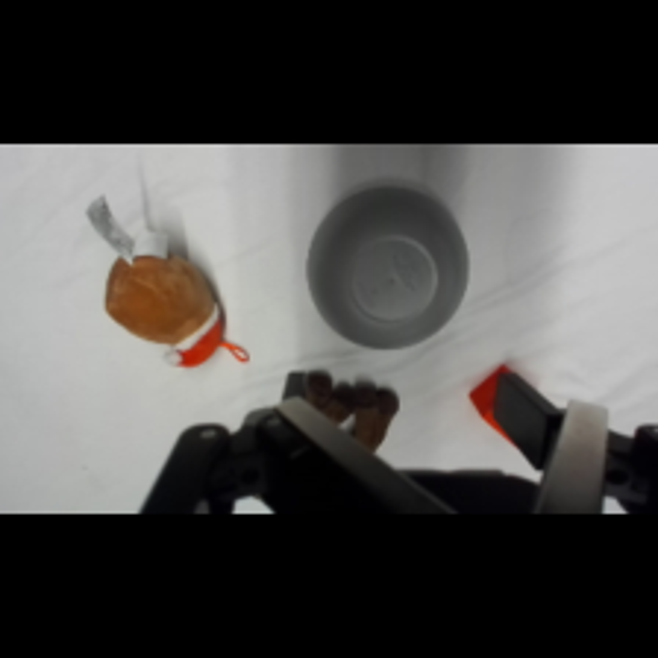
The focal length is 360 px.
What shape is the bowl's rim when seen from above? The bowl's rim is round.
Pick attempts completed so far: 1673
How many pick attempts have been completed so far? 1673 pick attempts
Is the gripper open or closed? The gripper is open.
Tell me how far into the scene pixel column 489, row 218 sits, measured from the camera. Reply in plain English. Roughly 37.4 cm from the viewpoint.
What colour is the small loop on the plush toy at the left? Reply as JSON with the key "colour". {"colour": "red"}
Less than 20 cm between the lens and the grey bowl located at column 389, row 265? Nope
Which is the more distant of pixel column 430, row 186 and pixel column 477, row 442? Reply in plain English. Pixel column 477, row 442 is the farther one.
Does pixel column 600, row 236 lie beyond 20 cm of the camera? Yep
